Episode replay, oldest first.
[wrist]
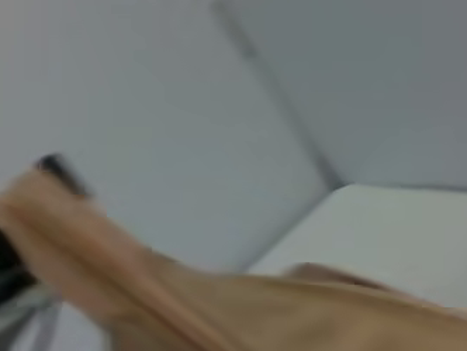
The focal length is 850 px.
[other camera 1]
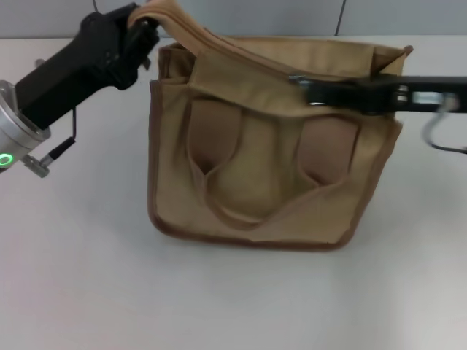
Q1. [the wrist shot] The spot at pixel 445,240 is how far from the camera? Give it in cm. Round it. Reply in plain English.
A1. The range from the camera to the spot at pixel 445,240 is 77 centimetres.

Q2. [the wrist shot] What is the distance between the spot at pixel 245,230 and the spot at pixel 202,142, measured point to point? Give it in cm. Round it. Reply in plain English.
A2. Measured point to point, the spot at pixel 245,230 and the spot at pixel 202,142 are 11 centimetres apart.

